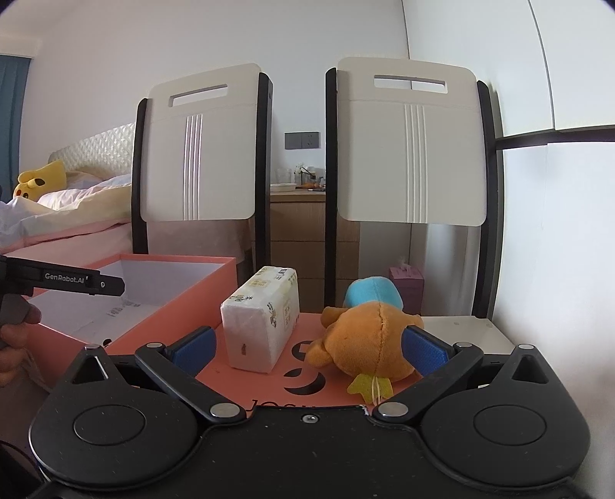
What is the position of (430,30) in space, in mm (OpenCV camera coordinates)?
(426, -816, 723)

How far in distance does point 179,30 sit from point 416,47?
4.352 feet

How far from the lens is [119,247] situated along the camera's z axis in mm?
527

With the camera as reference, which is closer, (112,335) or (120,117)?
(112,335)

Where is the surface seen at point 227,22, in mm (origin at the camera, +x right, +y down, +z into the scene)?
(-464, -1297, 1128)

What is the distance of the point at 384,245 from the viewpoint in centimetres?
134.9

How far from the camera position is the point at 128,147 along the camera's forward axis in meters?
1.278

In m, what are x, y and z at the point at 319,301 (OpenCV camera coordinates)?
(0.028, 0.165, 1.055)

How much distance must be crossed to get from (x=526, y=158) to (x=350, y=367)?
16.69 inches

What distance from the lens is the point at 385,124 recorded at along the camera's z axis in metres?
0.463

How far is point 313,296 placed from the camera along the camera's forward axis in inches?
41.48

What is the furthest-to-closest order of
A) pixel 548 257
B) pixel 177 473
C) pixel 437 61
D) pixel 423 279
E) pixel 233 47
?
pixel 233 47 → pixel 423 279 → pixel 437 61 → pixel 548 257 → pixel 177 473

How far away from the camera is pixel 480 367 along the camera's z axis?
0.247ft

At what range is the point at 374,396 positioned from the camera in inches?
9.51

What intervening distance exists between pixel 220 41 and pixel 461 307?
1.646 m

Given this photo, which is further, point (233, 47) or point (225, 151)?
point (233, 47)

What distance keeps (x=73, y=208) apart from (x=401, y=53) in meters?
1.454

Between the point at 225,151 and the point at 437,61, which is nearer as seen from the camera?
the point at 225,151

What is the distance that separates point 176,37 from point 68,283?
175.8 centimetres

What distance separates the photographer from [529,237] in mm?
361

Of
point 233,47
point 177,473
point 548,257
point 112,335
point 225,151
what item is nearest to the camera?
point 177,473

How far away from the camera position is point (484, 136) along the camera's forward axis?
1.431 feet

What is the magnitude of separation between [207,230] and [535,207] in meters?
0.889
